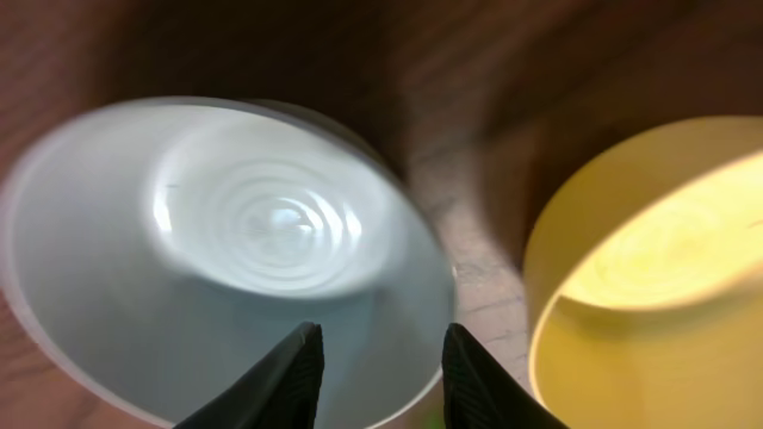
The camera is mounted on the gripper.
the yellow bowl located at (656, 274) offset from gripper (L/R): Right 4.2 in
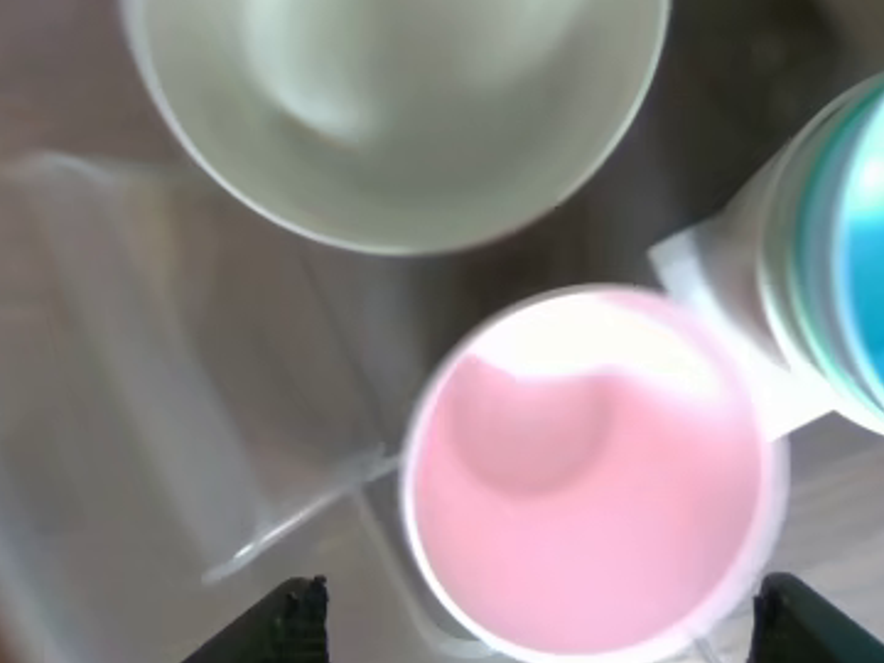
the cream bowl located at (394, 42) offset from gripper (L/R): Left 1.4 in
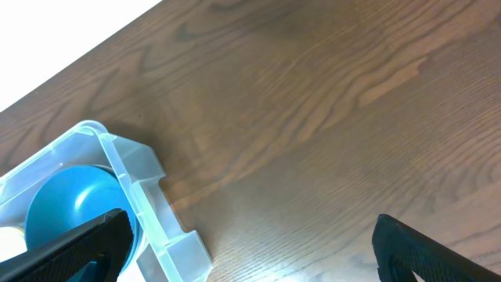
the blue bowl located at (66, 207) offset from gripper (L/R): Left 10.9 in
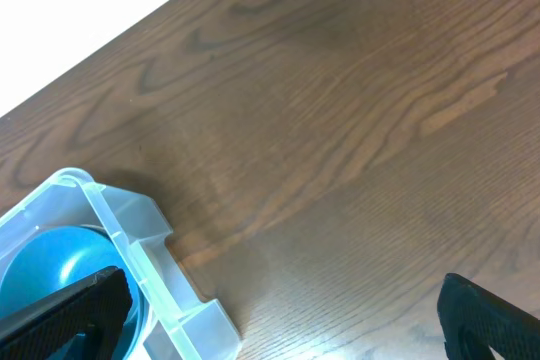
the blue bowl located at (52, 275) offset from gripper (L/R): Left 11.0 in
